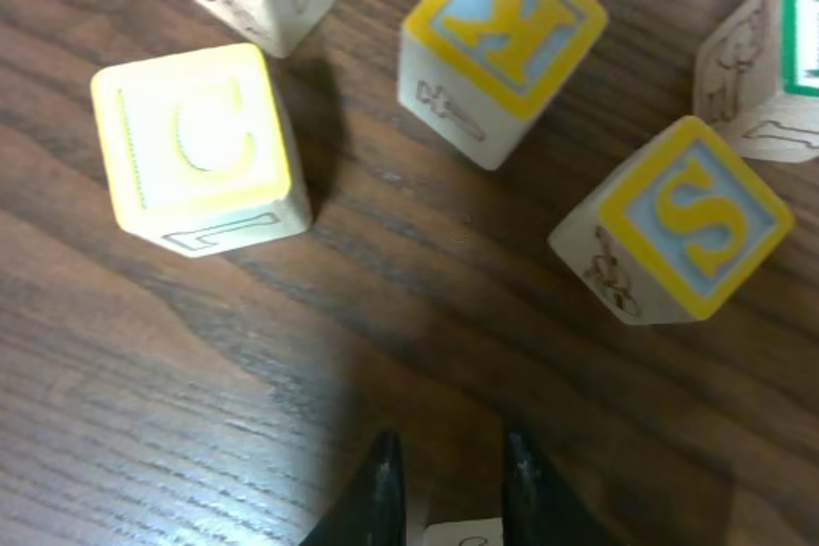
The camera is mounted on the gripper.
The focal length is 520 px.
Measured along the approach axis, the fingertips are short of the yellow cube at (670, 235) by 2 centimeters.
Seen from the wrist camera, the yellow cube at (670, 235) is offset from the fingertips by 4 centimeters right.
